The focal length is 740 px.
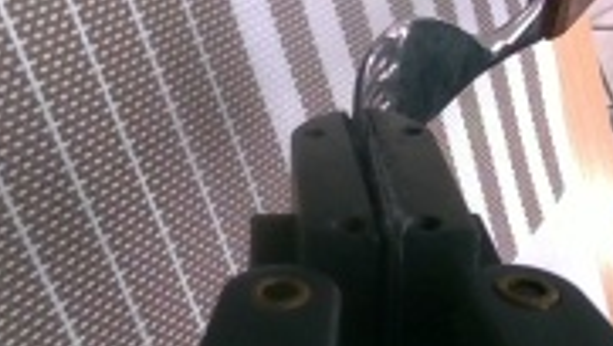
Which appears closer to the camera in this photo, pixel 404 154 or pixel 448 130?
pixel 404 154

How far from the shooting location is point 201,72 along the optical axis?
14.8 cm

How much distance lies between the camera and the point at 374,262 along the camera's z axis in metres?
0.085

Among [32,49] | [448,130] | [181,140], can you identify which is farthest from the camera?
[448,130]

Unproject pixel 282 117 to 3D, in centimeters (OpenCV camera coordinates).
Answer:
(-0.5, -1.3, 16.6)

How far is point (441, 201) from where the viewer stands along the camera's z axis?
3.59 inches

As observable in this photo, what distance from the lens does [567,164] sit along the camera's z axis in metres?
0.287

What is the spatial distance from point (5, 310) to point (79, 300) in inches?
0.55

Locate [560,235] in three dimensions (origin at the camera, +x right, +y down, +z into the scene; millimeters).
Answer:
(96, 23, 281)

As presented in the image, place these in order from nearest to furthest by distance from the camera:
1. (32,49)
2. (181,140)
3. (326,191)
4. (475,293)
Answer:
(475,293), (326,191), (32,49), (181,140)

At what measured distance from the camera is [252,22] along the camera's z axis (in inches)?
6.23

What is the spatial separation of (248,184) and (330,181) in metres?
0.063

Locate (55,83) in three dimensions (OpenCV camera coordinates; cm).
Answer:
(-4.3, -1.5, 12.4)

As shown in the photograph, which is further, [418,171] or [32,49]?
[32,49]

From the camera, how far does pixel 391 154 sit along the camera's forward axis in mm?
109

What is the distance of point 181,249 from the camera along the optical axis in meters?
0.146

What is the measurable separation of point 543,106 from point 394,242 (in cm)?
20.2

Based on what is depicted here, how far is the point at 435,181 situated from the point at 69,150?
0.215ft

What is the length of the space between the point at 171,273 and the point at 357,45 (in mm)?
77

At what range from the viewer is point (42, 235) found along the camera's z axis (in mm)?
124

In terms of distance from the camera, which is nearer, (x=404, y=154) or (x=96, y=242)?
(x=404, y=154)

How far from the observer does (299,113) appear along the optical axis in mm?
171

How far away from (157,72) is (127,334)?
49mm
